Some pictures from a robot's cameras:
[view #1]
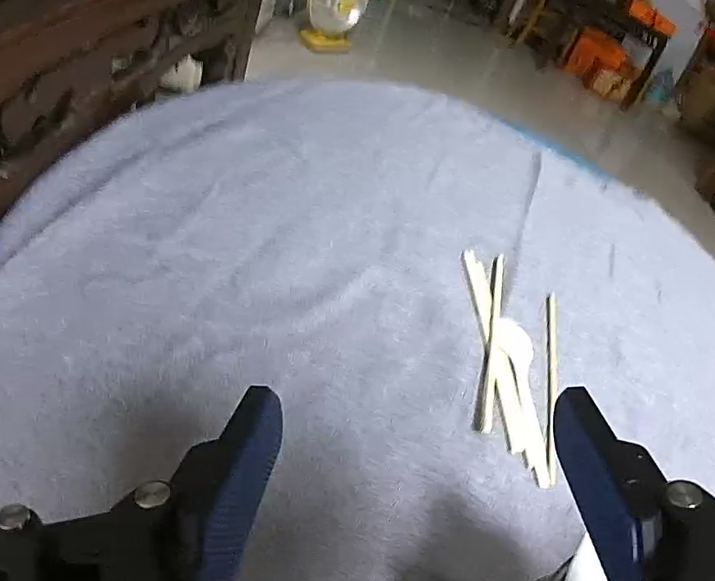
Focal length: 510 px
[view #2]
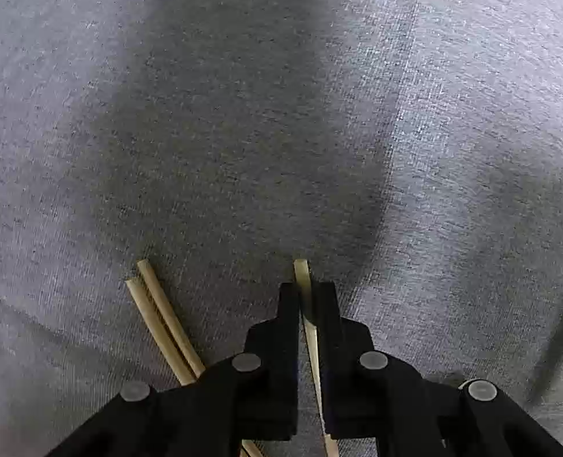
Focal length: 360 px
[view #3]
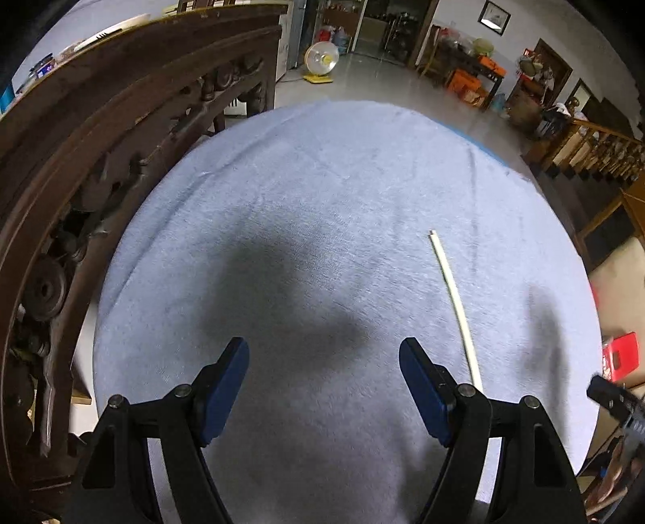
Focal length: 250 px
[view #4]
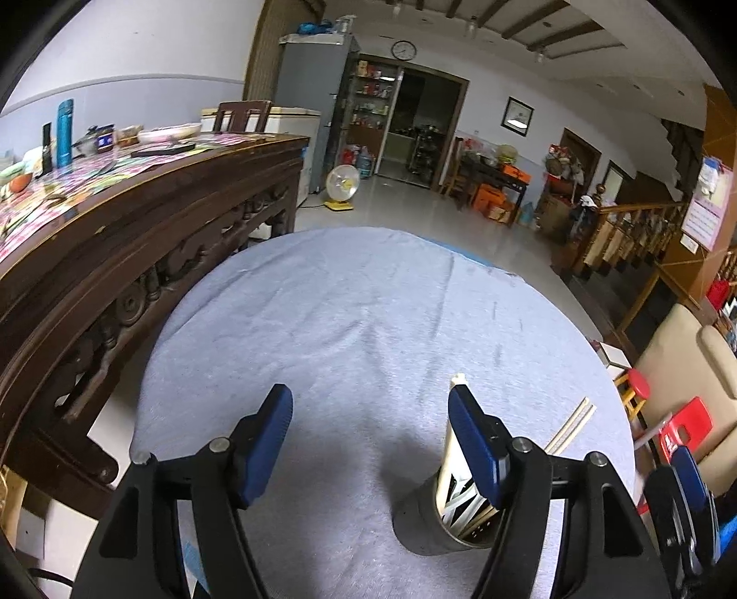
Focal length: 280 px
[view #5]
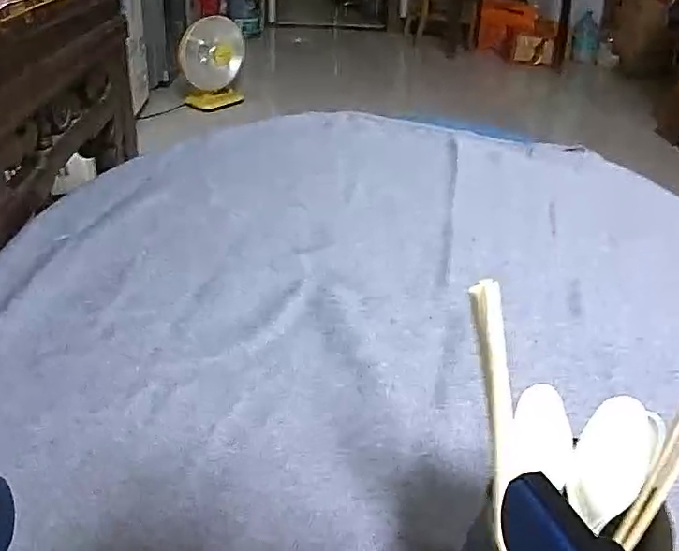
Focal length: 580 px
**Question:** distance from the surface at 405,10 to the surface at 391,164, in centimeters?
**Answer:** 405.4 centimetres

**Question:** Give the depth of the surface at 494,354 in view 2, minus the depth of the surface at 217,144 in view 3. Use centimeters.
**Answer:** -14.7 centimetres

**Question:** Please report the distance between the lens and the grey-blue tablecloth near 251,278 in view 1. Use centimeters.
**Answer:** 34.1 centimetres

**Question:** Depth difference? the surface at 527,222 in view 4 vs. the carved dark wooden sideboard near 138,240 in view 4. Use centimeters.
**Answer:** 370.9 centimetres

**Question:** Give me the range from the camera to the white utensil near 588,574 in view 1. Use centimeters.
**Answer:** 15.2 centimetres

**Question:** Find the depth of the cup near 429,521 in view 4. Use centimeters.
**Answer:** 15.0 centimetres

